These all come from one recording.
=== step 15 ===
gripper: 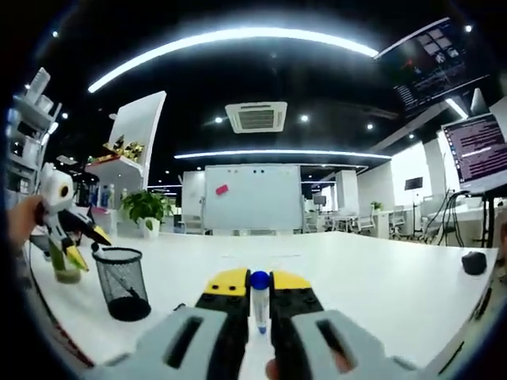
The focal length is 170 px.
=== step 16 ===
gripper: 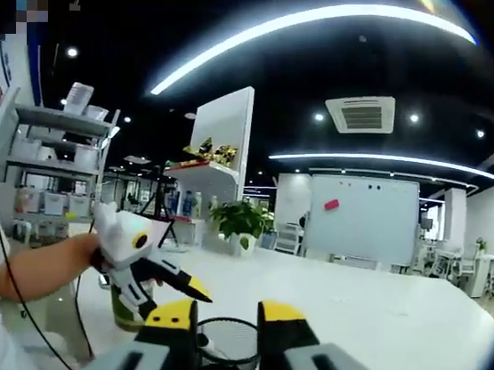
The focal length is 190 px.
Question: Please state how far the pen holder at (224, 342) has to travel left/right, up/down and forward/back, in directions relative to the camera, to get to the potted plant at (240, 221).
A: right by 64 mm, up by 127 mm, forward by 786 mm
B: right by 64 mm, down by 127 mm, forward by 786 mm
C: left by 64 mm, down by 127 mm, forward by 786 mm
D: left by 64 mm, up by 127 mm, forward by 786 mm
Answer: A

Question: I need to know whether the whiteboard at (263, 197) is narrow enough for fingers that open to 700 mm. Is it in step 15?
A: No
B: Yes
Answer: B

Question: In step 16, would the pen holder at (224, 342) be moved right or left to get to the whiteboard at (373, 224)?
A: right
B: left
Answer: A

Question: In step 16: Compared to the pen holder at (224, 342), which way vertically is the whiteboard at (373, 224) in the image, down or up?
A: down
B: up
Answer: B

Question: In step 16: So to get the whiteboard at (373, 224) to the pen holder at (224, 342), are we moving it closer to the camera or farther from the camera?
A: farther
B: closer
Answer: B

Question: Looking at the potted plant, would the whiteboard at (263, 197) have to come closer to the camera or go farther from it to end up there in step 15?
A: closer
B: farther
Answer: A

